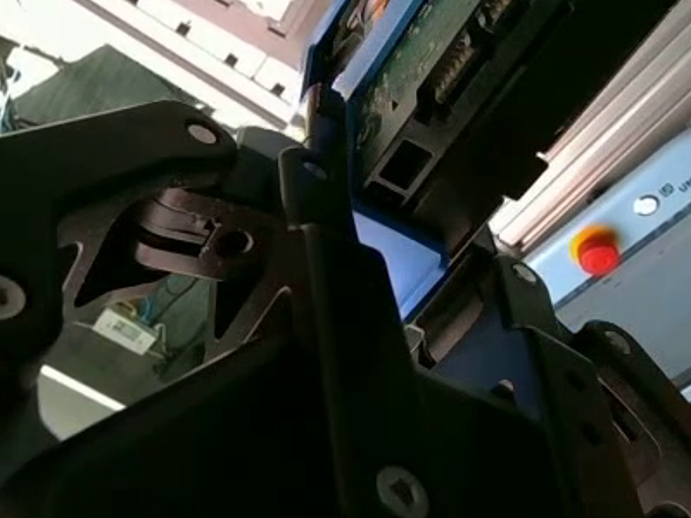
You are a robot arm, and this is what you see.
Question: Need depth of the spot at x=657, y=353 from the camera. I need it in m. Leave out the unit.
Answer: 0.600

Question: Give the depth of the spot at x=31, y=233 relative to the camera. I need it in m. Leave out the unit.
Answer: 0.077

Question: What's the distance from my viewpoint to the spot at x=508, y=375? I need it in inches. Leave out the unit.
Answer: 4.2

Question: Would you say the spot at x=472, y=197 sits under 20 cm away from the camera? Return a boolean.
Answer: True

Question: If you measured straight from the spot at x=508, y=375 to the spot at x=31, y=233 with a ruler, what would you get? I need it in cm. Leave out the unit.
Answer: 7.1

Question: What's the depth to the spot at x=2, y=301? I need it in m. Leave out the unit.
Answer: 0.070

